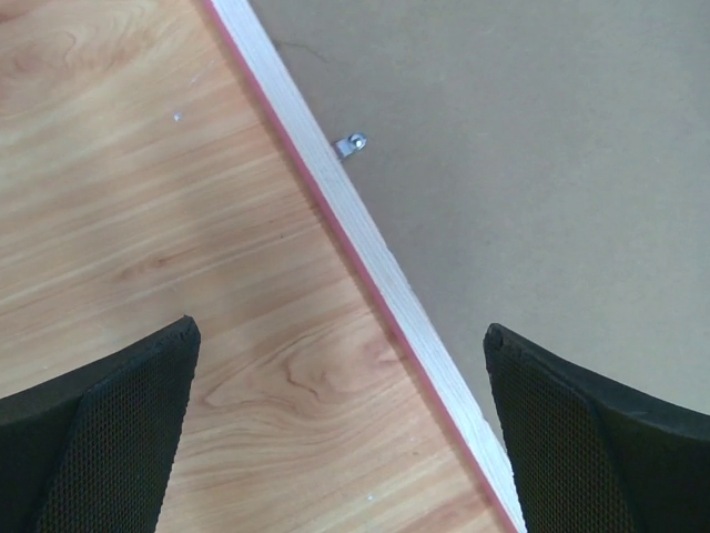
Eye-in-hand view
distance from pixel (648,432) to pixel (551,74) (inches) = 8.7
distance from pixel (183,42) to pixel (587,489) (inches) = 8.9
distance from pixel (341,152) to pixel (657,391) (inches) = 8.3
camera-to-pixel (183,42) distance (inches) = 8.5
